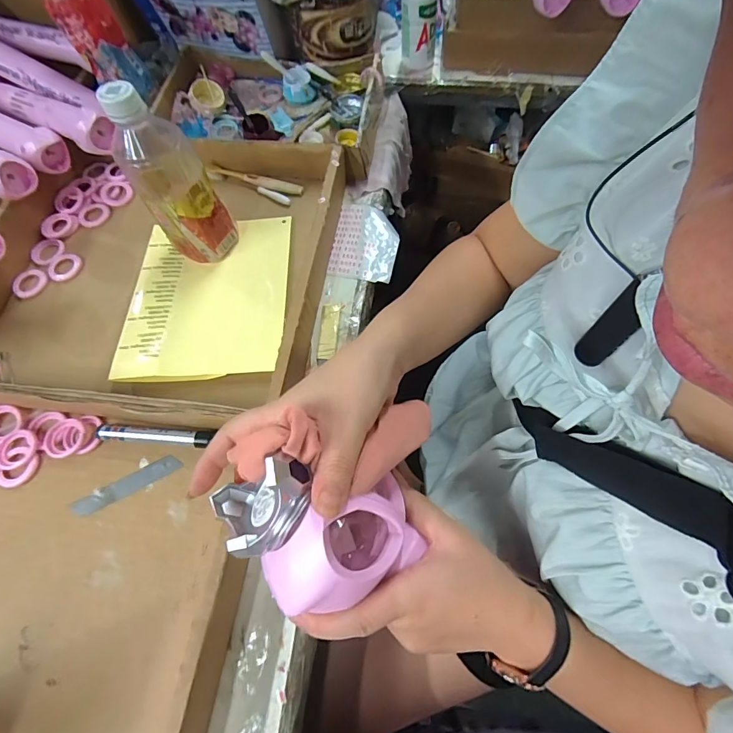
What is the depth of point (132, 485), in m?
0.376
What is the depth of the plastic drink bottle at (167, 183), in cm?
41.1
